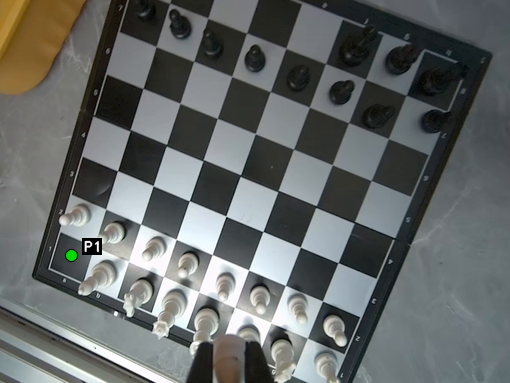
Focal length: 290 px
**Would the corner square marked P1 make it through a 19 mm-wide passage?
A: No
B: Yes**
A

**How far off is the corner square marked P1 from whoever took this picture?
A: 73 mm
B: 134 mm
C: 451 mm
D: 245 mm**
D

